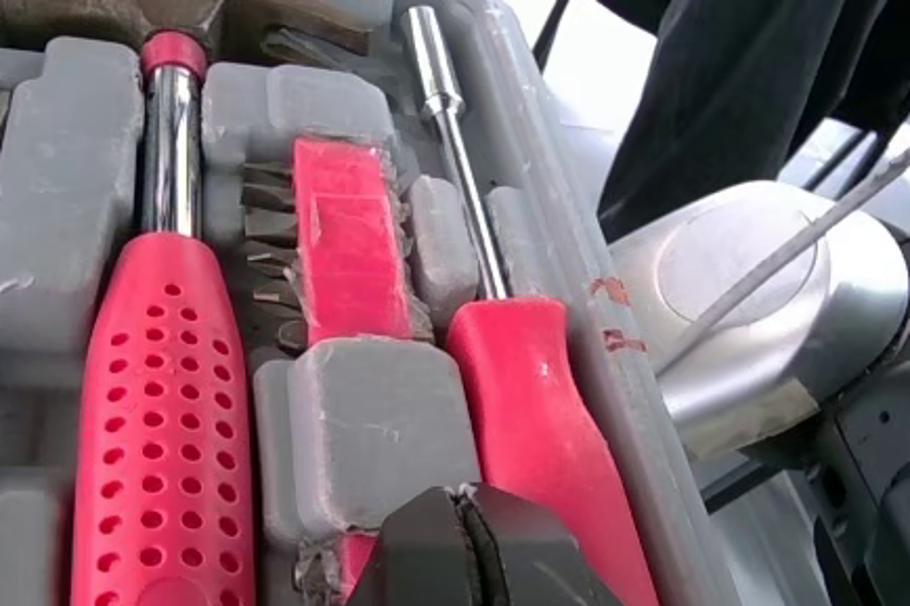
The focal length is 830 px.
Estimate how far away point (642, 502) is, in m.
0.12
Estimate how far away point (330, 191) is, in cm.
13.2
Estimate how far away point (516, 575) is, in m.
0.07
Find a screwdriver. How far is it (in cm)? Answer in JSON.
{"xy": [544, 453], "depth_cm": 11.1}
